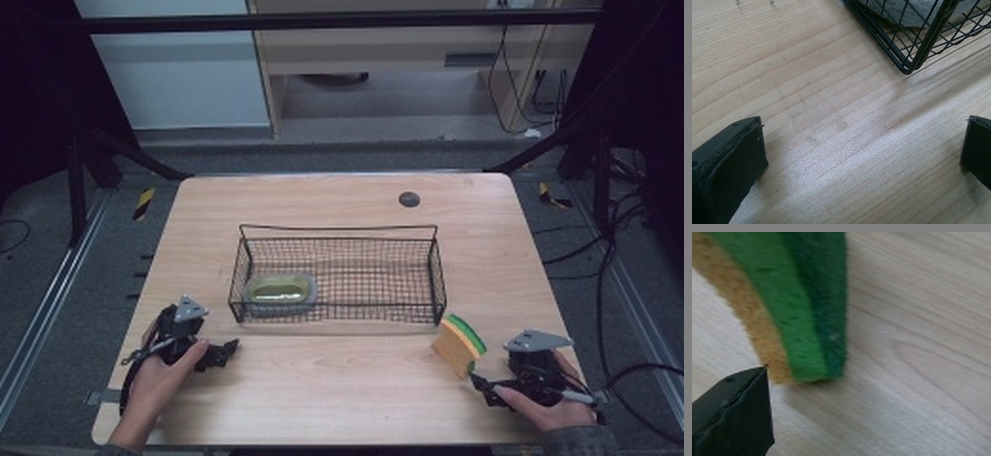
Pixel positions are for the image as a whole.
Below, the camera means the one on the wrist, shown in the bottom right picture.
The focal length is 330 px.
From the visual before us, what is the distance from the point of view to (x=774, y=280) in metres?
0.068

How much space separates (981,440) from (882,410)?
0.036 meters

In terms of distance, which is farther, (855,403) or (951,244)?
(951,244)

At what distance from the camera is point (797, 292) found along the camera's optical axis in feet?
0.233

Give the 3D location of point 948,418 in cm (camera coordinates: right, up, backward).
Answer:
(3.8, -2.6, -11.3)

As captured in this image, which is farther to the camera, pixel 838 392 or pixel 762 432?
pixel 838 392

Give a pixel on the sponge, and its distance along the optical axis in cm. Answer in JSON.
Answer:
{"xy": [787, 275], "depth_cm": 6.6}

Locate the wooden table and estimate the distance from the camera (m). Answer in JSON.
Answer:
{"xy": [985, 315], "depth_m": 0.127}

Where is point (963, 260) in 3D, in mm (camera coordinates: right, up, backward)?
(53, 36, -139)

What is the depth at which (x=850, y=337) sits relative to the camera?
0.133m

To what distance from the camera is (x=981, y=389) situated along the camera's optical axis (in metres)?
0.116

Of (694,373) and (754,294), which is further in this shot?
(694,373)

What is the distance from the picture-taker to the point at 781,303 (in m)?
0.075

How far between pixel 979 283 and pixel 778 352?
0.090m

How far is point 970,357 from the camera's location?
121mm

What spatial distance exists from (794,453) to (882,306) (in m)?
0.066

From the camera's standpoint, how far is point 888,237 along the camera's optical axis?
0.150 m

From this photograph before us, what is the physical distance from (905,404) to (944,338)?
3.0cm

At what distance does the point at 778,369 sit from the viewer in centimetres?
11.3
